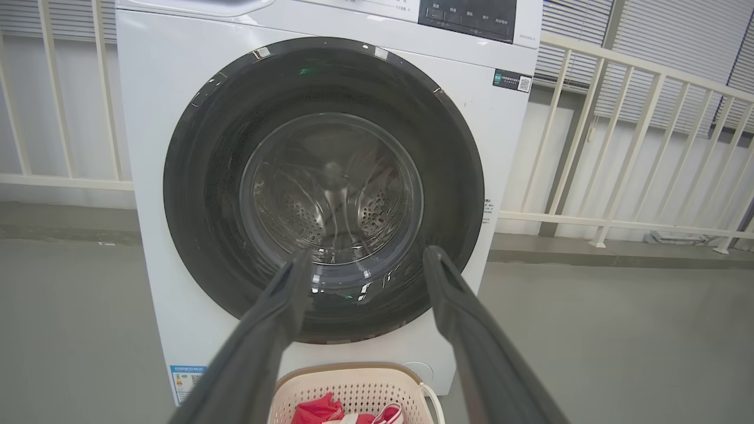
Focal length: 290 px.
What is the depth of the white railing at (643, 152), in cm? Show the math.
True span: about 90.9 cm
Opposite edges: (626, 227), (664, 66)
Span in the image = sqrt((664 - 626)^2 + (227 - 66)^2) = 165 px
Distance = focal length * true span / span in the image = 290 * 90.9 / 165 = 159.8 cm
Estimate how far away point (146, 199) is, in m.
0.429
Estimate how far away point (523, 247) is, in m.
1.607
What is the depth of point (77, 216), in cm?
123.5
